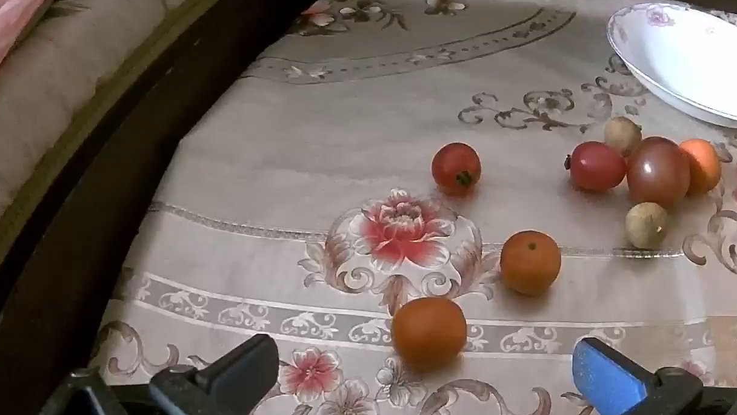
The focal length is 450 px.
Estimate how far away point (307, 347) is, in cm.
20.8
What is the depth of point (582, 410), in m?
0.185
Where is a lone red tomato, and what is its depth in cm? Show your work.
Position in the image: (455, 169)
Endpoints: (456, 142), (456, 197)
Size in pixels = 197 − 142 = 55 px
Physical size ≈ 3.2 cm
Depth = focal length × physical size ÷ size in pixels = 450 × 3.2 ÷ 55 = 26.2 cm
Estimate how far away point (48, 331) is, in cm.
16.4
